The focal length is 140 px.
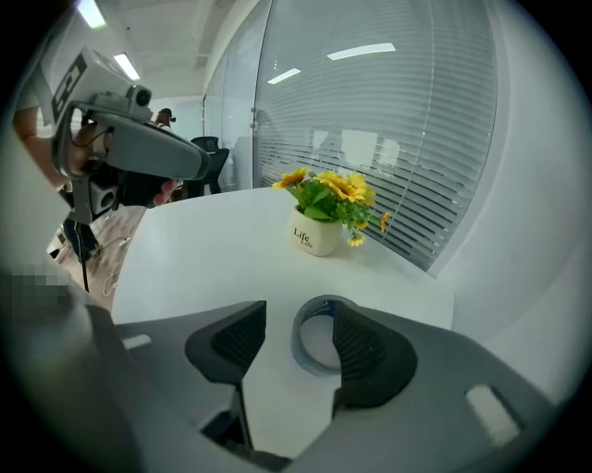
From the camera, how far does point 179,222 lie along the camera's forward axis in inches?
13.13

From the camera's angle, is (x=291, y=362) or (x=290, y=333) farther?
(x=290, y=333)

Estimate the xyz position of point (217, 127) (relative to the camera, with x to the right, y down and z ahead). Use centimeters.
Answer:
(-112.0, -149.9, 151.9)

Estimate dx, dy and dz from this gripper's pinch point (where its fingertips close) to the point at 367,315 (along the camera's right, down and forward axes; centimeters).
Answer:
(4.6, -0.8, -4.0)

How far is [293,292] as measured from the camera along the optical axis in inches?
8.36

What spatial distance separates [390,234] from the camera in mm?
364

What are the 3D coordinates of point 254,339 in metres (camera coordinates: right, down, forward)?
(-0.028, 0.069, 0.075)

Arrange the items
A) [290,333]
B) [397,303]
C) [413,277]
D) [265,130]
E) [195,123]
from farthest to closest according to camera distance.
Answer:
[195,123] > [265,130] > [413,277] > [397,303] > [290,333]

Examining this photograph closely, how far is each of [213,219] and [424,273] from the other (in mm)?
583

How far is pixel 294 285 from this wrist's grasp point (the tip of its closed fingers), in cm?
12.2

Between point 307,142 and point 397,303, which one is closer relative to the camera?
point 397,303

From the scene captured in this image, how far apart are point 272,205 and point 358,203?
328mm

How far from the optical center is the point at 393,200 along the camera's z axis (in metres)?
0.332

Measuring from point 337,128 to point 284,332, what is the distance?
0.551 meters

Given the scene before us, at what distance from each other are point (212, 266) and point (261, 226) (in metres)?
0.164

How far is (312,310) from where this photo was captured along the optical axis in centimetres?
16.3

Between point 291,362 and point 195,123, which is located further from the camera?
point 195,123

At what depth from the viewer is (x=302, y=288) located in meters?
0.220

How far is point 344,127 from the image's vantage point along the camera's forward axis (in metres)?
0.371

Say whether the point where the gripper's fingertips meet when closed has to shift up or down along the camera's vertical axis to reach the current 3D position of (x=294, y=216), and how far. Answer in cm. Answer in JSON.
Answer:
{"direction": "up", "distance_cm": 8.8}

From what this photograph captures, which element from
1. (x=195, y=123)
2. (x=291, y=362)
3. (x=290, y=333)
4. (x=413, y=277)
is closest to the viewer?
(x=291, y=362)

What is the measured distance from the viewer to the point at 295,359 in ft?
0.429

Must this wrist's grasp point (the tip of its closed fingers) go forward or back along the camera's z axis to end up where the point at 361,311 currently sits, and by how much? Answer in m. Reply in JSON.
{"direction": "back", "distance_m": 0.035}

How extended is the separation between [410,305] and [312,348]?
202mm

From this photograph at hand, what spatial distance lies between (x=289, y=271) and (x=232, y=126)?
4.956 ft

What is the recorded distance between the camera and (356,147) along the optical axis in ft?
1.203

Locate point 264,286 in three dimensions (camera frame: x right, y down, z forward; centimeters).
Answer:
(-5.4, 8.7, 21.5)
